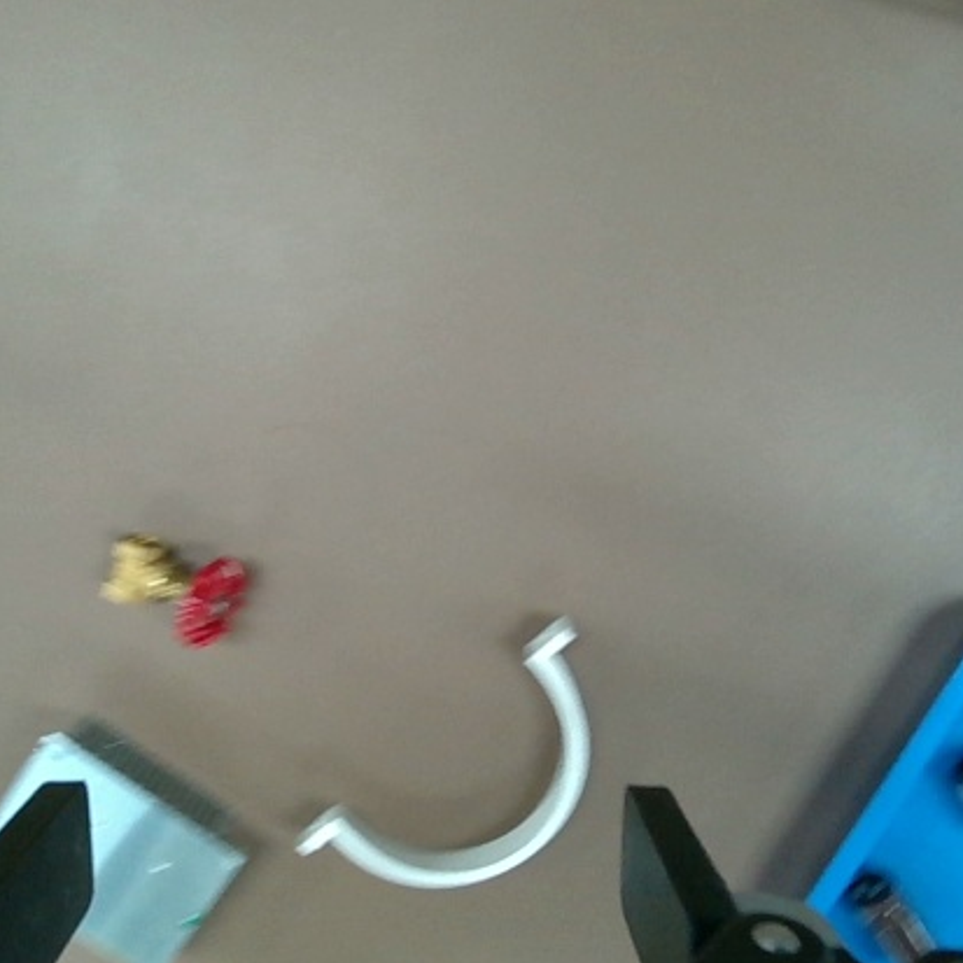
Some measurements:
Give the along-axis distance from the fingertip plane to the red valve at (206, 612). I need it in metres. 0.315
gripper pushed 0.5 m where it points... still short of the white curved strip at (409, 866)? No.
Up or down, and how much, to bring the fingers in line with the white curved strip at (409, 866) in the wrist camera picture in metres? down: 0.185
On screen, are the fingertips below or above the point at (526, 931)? Above.
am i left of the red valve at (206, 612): No.
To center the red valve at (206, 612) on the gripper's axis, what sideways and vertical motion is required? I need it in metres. left: 0.100; down: 0.029
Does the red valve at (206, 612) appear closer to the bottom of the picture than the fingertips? No.
